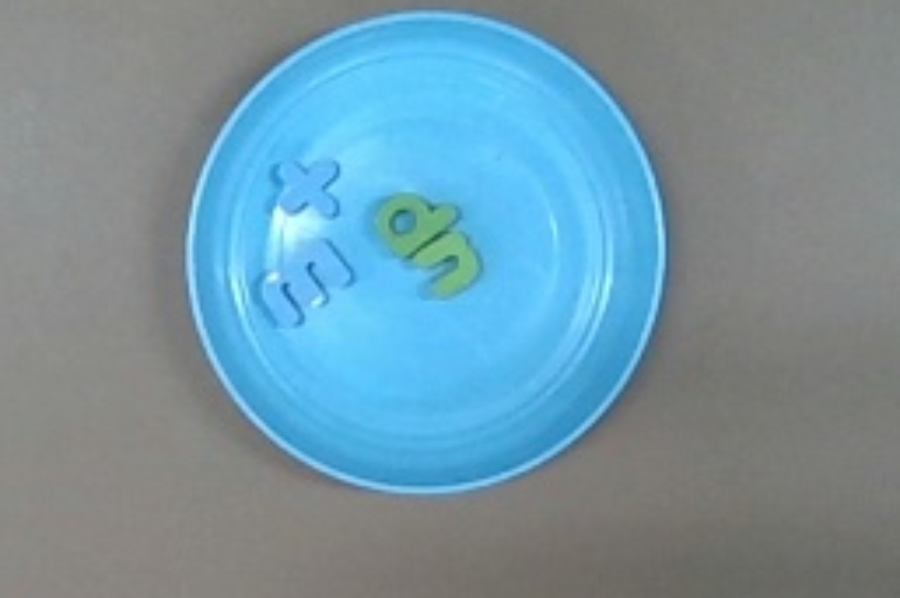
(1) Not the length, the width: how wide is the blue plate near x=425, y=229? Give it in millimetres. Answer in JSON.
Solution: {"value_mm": 199}
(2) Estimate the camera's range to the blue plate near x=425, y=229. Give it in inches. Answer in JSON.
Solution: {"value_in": 22.9}
